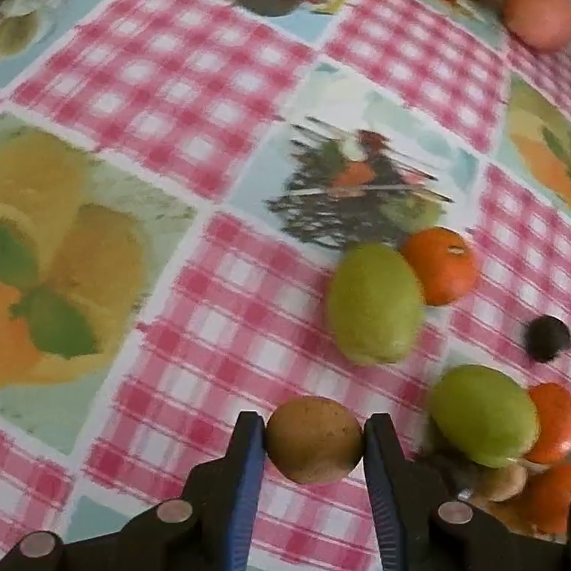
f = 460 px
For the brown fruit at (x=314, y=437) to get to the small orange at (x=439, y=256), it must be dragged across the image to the right.
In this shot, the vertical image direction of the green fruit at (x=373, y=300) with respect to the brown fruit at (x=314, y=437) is up.
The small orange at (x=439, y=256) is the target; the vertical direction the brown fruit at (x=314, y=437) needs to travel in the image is up.
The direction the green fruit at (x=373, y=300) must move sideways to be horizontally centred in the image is left.
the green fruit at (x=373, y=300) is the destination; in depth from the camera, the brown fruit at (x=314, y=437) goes farther
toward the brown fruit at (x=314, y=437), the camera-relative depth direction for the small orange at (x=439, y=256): closer
